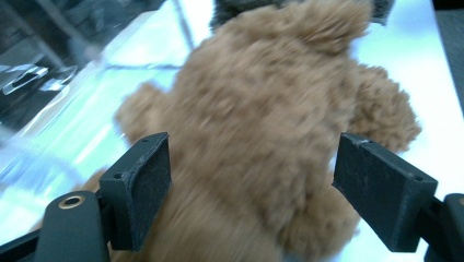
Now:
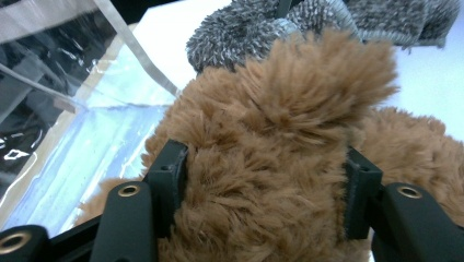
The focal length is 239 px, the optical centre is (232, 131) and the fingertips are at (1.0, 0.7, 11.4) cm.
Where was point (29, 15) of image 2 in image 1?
out of view
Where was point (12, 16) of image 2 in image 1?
out of view
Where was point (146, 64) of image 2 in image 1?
[180, 19]
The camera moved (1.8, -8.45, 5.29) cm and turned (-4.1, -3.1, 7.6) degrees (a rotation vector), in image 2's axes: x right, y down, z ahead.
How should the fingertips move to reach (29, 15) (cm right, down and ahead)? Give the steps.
Match in image 1: out of view, so can't triangulate
Estimated depth ≈ 21.8 cm
Right of the camera ≈ -18.7 cm
Down from the camera ≈ -10.7 cm
Offset = (right, down, depth) - fingertips = (-18.7, -10.7, 21.8) - (1.0, 0.7, 11.4) = (-19.7, -11.4, 10.4) cm
If I closed now, would that point be between the fingertips? no
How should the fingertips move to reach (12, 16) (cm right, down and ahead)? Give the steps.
Match in image 1: out of view, so can't triangulate
Estimated depth ≈ 21.9 cm
Right of the camera ≈ -20.3 cm
Down from the camera ≈ -10.6 cm
Offset = (right, down, depth) - fingertips = (-20.3, -10.6, 21.9) - (1.0, 0.7, 11.4) = (-21.3, -11.3, 10.5) cm
If I closed now, would that point be between the fingertips? no
